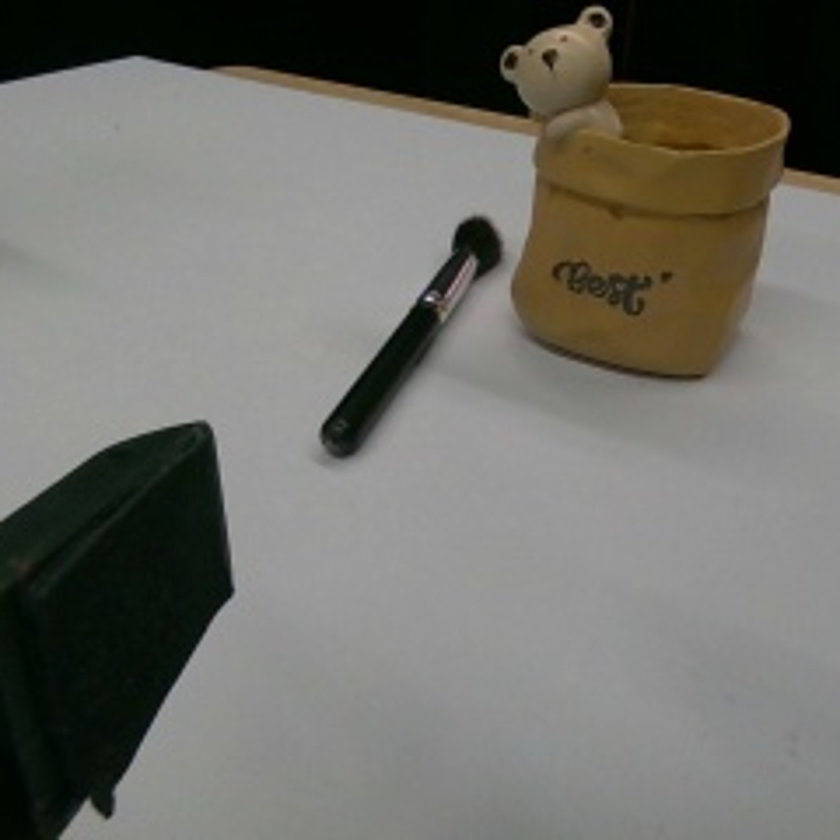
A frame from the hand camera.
Q1. Set the gripper width for the tan bag-shaped pot: how wide is it? A rough figure will do.
A1. roughly 74 mm

